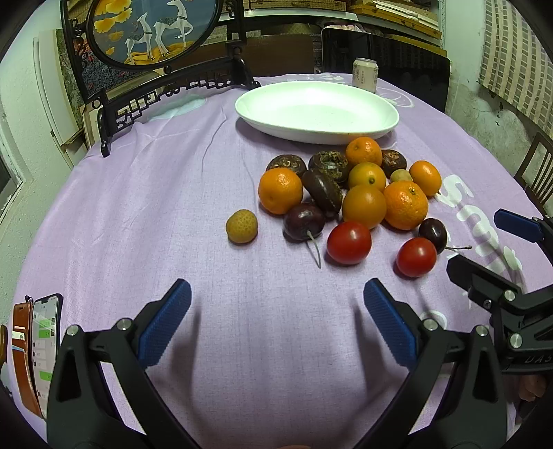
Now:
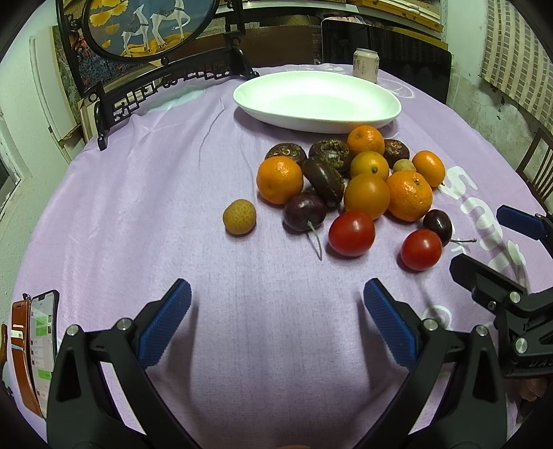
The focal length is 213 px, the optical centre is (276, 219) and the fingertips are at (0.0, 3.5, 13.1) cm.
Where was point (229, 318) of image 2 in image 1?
[232, 322]
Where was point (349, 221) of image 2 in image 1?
[347, 231]
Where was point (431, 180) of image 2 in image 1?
[428, 190]
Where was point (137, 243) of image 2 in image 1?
[141, 250]
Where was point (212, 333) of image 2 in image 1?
[215, 337]
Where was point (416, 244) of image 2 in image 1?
[411, 251]
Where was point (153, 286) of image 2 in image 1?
[158, 292]
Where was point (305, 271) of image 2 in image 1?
[305, 278]
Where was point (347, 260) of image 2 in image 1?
[345, 268]
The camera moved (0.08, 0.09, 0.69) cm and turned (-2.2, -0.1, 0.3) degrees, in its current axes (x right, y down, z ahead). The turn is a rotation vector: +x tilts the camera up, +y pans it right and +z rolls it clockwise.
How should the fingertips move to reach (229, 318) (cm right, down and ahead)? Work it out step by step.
Match in image 1: (232, 322)
Lens distortion: too large to triangulate
Depth by eye ~ 12.0 cm
Right of the camera ~ -2.9 cm
Down from the camera ~ 6.2 cm
Offset = (right, down, depth) - fingertips = (-2.9, 6.2, 12.0) - (0.0, 3.5, 13.1) = (-2.9, 2.7, -1.1) cm
Between the fingers? no
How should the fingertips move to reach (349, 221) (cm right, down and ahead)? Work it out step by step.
Match in image 1: (347, 231)
Lens distortion: small
With the camera's turn undone = (347, 231) rotated by (2.2, 0.1, -0.3) degrees = (347, 222)
Parallax in x = 347 - 349 = -2 px, too small to triangulate
Depth by eye ~ 12.9 cm
Right of the camera ~ 4.6 cm
Down from the camera ~ 0.2 cm
Offset = (right, down, depth) - fingertips = (4.6, 0.2, 12.9) - (0.0, 3.5, 13.1) = (4.6, -3.3, -0.2) cm
Between the fingers? no
